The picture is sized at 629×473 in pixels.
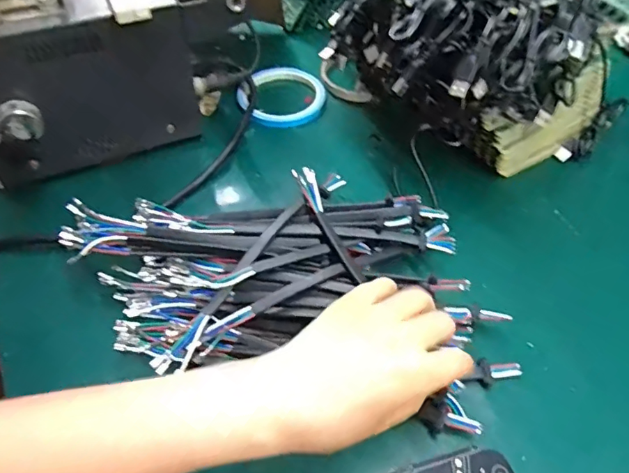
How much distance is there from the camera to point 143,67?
428mm

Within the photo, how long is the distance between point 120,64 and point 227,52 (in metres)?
0.22

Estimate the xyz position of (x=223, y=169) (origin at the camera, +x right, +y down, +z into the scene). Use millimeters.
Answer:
(-86, -63, 479)

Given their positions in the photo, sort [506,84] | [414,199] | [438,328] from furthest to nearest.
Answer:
1. [414,199]
2. [506,84]
3. [438,328]

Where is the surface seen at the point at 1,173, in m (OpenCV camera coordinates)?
(-0.268, -0.054, 0.444)

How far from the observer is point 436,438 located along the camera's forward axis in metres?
0.33

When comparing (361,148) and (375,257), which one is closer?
(375,257)

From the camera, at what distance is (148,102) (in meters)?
0.45

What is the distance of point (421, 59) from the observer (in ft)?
1.30

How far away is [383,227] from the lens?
0.40 meters

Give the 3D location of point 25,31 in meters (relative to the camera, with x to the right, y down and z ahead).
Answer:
(-0.211, -0.149, 0.378)

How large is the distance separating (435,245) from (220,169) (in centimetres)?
21.4

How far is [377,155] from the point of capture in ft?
1.64

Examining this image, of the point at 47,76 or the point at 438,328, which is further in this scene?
the point at 47,76

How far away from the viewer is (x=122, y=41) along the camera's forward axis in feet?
1.34

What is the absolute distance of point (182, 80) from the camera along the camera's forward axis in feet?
1.51

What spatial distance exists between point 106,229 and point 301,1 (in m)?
0.39

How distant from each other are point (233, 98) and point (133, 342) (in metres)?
0.30

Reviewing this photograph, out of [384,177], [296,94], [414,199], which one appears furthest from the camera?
[296,94]

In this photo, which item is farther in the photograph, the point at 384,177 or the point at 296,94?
the point at 296,94

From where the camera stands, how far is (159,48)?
423mm

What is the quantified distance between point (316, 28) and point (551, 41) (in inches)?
13.35

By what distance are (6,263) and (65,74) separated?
0.518ft
